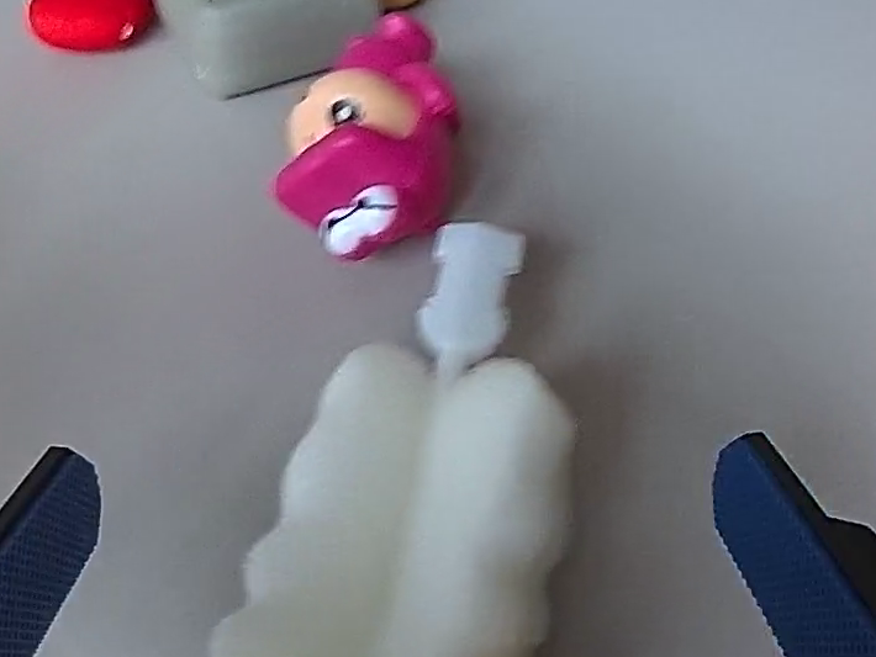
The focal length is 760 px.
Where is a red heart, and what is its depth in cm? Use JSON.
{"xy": [89, 3], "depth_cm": 23.5}
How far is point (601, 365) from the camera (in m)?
0.163
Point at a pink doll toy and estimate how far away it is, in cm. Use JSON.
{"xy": [368, 150], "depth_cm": 15.8}
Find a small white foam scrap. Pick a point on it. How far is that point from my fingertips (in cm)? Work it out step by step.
Where the fingertips would meet: at (409, 447), depth: about 12.9 cm
Small white foam scrap: at (469, 290), depth: about 15.2 cm
Ahead = object depth - fingertip depth = 15.2 - 12.9 = 2.3 cm
Right of the fingertips: about 1.2 cm
Down from the fingertips: about -2.6 cm
Total distance = sqrt(ahead^2 + right^2 + down^2) = sqrt(2.3^2 + 1.2^2 + (-2.6)^2) = 3.7 cm
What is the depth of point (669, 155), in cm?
20.5
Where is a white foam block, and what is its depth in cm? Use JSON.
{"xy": [397, 576], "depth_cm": 10.8}
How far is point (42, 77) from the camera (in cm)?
24.3
